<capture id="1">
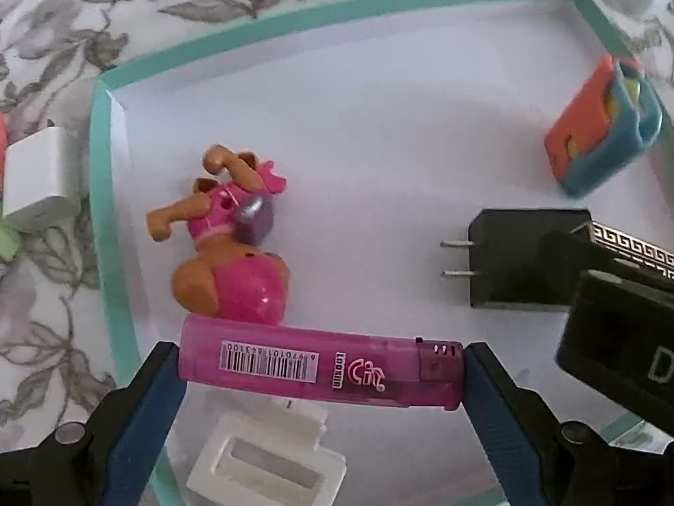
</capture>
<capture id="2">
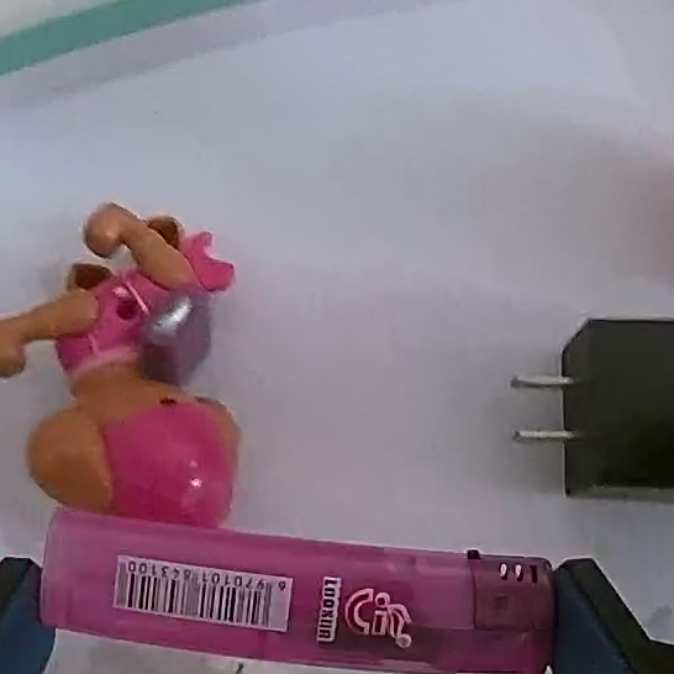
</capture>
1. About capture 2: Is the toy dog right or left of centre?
left
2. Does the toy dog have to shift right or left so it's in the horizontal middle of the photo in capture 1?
right
